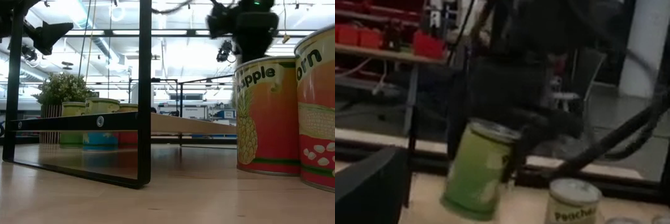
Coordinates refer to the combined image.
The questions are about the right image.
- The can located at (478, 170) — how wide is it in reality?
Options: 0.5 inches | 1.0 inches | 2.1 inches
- 2.1 inches
